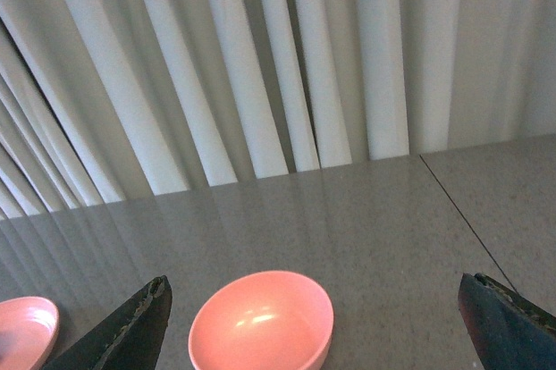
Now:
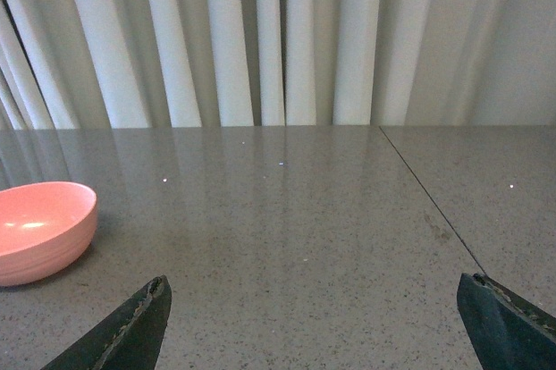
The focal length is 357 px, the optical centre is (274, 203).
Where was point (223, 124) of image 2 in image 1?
[259, 176]
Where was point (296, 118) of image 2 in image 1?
[330, 159]
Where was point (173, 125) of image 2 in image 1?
[211, 184]
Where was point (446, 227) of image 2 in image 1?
hidden
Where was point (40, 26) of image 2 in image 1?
[79, 115]
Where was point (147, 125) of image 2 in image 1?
[186, 188]
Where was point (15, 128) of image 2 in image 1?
[71, 207]
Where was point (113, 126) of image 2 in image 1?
[156, 193]
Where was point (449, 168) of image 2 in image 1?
[504, 204]
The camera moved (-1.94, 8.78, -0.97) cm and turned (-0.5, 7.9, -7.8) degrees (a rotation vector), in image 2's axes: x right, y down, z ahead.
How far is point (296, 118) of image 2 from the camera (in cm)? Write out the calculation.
Match in image 1: (330, 159)
Lens distortion: small
Corrected for the turn = (330, 159) rotated by (0.5, -7.9, 7.8) degrees = (286, 161)
Shift in y = 161 − 118 = 43 px
Pixels from centre = 161 − 203 = -42 px
Depth = (focal length × move down − pixels from centre × move ahead) / shift = (357 × 8.78 − (-42) × (-0.97)) / 43 = (3134.46 − 40.74) / 43 = 3093.72 / 43 = 71.9 cm
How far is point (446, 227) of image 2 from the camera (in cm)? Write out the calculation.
Match in image 1: hidden, so can't triangulate
Depth ≈ 40.1 cm
